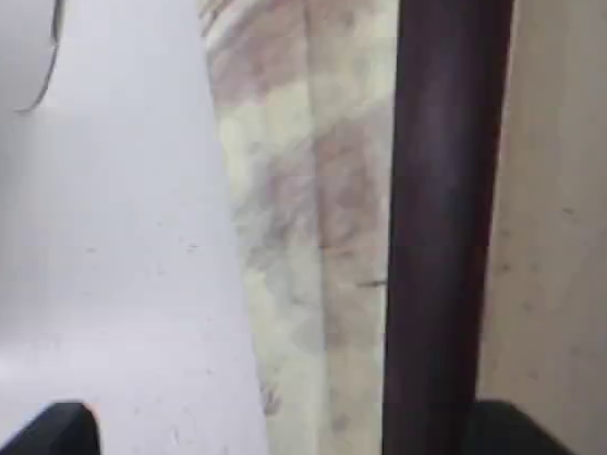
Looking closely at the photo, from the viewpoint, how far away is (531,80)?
13.4cm

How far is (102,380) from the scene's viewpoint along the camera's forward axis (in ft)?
0.976

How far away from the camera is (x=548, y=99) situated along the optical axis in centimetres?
13.1

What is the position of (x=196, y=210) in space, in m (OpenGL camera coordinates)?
(-0.025, 0.004, -0.231)

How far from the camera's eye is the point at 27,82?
1.167 ft

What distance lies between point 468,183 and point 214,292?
11.1 cm

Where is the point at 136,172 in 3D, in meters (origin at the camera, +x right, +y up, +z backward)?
(-0.046, 0.015, -0.267)

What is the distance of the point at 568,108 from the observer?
128mm

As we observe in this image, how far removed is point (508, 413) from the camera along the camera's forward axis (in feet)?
0.362

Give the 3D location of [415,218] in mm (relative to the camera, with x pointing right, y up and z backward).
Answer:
(14, 1, -123)

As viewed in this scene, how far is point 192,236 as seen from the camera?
23.4 centimetres

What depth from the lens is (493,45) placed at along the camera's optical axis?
0.121 metres

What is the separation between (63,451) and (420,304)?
0.048 m

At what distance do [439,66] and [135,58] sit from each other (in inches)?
6.30

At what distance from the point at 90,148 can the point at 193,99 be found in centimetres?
8.2

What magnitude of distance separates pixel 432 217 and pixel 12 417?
0.329m

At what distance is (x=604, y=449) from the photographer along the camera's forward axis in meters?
0.122

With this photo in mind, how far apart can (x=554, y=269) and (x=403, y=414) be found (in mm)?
28
